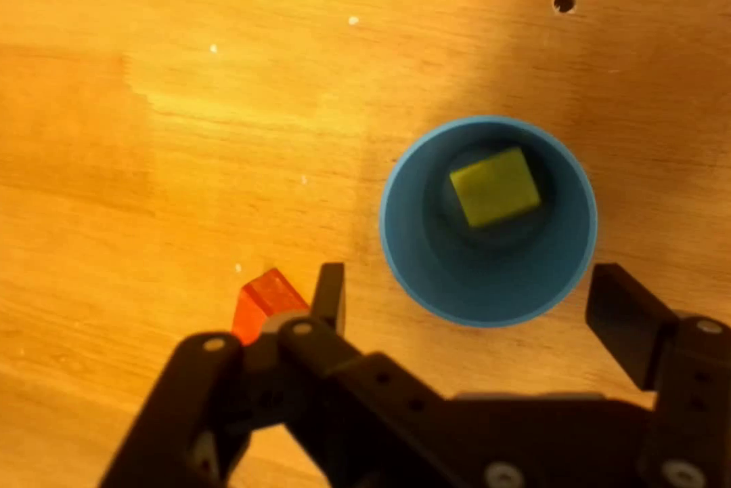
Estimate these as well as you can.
The physical width of the yellow block comes out to 3.7 cm.
Taking depth into account, the yellow block near (x=497, y=188) and the cup near (x=486, y=297) are 6.0 cm apart.
The camera depth at the yellow block is 24.3 cm.
